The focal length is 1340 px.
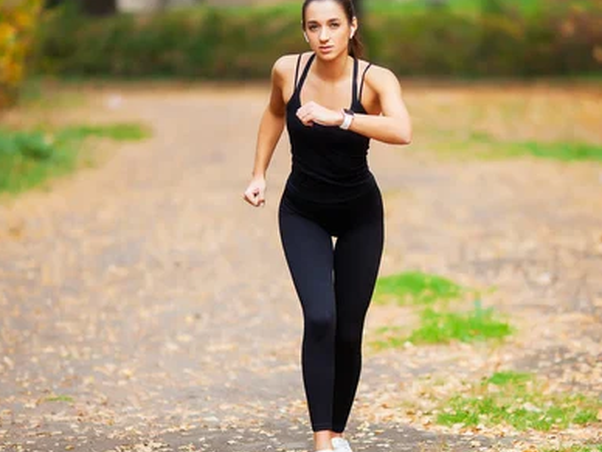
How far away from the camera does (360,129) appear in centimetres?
516

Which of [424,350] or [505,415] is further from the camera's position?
[424,350]

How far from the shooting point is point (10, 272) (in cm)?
1044

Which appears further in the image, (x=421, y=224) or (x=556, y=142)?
(x=556, y=142)

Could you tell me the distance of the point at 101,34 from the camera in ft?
105

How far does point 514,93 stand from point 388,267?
56.6 ft

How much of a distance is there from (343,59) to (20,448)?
2.36 m

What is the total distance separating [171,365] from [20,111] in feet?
52.1

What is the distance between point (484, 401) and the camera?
22.0 ft

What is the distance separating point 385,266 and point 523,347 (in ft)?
9.00

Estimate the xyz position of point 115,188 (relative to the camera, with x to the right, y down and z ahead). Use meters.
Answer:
(-2.05, -0.41, 14.94)

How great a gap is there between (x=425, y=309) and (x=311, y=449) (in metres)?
3.06

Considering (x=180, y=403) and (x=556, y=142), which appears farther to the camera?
(x=556, y=142)

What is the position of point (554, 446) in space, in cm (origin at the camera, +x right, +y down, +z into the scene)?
(113, 98, 594)

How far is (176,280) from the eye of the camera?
407 inches

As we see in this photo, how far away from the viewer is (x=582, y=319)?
28.8 ft

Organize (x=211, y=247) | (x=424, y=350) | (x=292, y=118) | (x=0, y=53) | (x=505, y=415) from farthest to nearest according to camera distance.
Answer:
(x=0, y=53) → (x=211, y=247) → (x=424, y=350) → (x=505, y=415) → (x=292, y=118)

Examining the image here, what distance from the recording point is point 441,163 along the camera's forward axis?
17.2 metres

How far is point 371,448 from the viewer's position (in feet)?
19.9

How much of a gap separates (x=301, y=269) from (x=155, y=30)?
2726 centimetres

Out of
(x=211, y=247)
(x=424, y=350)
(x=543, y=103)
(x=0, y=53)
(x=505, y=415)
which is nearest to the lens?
(x=505, y=415)

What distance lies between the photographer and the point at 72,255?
11211mm

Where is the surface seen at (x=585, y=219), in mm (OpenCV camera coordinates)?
(2713, -60, 12697)
